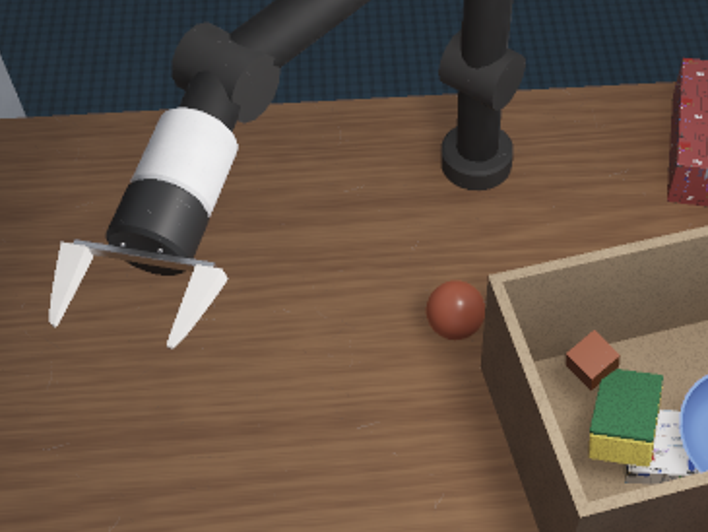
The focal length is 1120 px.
[request] The sponge located at (625, 418) is how far from the camera? Measure in metres.
[reply] 1.06 m
[request] Estimate how far from the lens the ball located at (454, 309) is. Measure in metres.
[reply] 1.18 m
[request] Along the optical axis, what's the offset from the block located at (592, 360) to point (28, 315)? Measure in metres.
[reply] 0.18 m
[request] Between point (37, 331) and the ball located at (454, 309), what's the distance? Measure in metres.
[reply] 0.47 m
[request] Report the depth value at point (491, 138). Measure in metres.
[reply] 1.31 m
[request] how about point (666, 418), is it farther than 2 m from the camera
Return a boolean.
[reply] False
